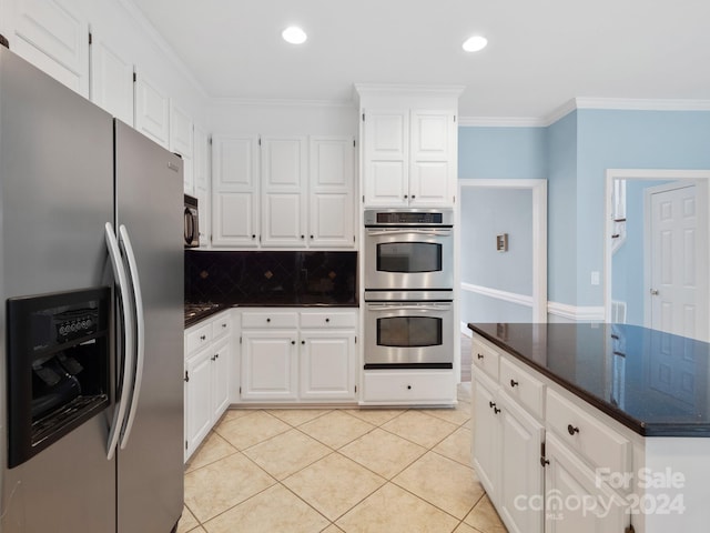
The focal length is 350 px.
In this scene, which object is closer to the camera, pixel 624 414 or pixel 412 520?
pixel 624 414

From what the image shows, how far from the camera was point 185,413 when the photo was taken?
2137mm

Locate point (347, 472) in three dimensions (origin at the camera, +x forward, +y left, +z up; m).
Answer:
(2.15, 0.04, -1.26)

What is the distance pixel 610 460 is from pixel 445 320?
2.11 metres

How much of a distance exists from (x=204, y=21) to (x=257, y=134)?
113 cm

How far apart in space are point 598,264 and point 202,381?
351 cm

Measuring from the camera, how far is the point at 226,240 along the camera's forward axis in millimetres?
3246

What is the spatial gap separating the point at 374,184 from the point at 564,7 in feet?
5.41

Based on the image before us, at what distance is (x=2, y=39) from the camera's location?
98 centimetres

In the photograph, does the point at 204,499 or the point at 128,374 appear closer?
the point at 128,374

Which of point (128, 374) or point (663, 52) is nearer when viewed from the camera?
point (128, 374)

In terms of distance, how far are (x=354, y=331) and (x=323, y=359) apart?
36 centimetres

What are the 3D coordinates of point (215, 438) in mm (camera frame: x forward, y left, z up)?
(2570, 1024, -1260)

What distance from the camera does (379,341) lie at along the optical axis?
119 inches

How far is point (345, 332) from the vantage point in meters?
3.04

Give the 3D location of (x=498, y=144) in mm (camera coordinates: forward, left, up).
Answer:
(3646, -1499, 1267)

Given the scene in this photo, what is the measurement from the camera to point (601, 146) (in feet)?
10.7

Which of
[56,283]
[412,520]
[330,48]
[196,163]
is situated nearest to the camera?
[56,283]

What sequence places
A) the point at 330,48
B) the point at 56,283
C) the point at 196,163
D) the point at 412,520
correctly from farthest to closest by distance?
the point at 196,163, the point at 330,48, the point at 412,520, the point at 56,283

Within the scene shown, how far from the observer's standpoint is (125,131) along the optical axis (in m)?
1.16

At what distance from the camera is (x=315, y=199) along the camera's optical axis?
3262 mm

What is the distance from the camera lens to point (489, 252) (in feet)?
18.4

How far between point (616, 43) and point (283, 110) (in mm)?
2602
